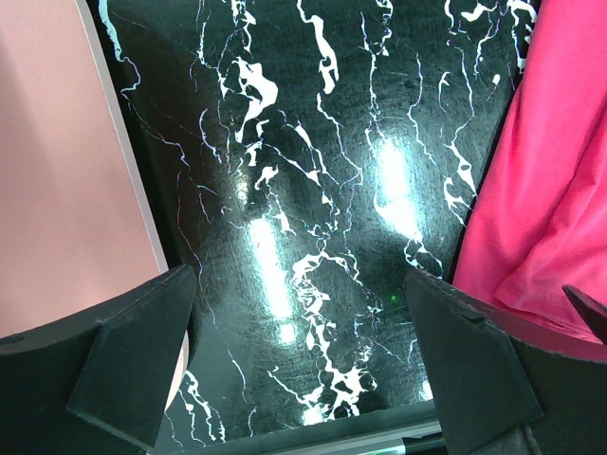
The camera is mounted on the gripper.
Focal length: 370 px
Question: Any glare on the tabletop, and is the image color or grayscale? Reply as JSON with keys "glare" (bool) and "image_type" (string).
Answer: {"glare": true, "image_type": "color"}

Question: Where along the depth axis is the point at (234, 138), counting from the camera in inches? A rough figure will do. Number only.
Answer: 11

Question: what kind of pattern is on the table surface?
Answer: White marble-like veining on black

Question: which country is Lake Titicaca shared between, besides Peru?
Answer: Bolivia

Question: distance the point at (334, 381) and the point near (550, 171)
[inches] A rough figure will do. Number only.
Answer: 10

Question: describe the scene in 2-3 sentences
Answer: A dark, glossy surface with white veins fills the middle of the view, with bright light reflections on it. A bright pinkish-red fabric lies along the right side and a flat pale pink object with a light edge is on the left. Two dark gripper fingers reach in from the bottom corners.

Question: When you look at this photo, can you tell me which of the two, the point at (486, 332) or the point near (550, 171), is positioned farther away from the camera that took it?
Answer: point near (550, 171)

